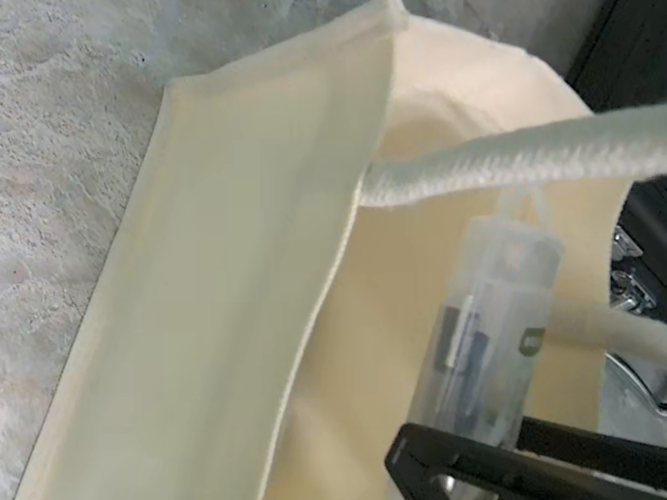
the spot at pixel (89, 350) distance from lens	29.6 cm
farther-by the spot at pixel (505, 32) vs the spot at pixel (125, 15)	15.6 cm
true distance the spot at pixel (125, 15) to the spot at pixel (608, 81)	29.6 cm
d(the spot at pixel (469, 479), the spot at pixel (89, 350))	17.8 cm
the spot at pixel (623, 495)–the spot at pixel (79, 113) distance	24.7 cm
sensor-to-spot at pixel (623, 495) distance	18.3 cm
